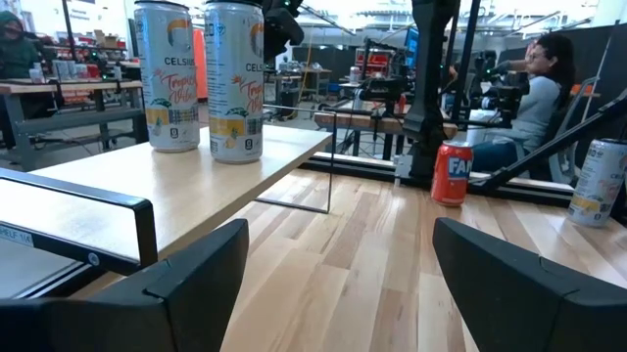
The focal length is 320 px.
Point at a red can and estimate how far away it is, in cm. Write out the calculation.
Position in the image: (454, 161)
Endpoints: (445, 205), (458, 142)
Apparent size = √((458 − 445)² + (205 − 142)²) = 64 px
Actual size ≈ 12.8 cm
Distance from the camera = focal length × actual size / apparent size = 320 × 12.8 / 64 = 64.0 cm
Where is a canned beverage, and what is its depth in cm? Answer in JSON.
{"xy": [602, 177], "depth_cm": 53.0}
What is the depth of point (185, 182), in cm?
28.3
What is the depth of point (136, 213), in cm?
15.3
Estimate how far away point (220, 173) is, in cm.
31.1
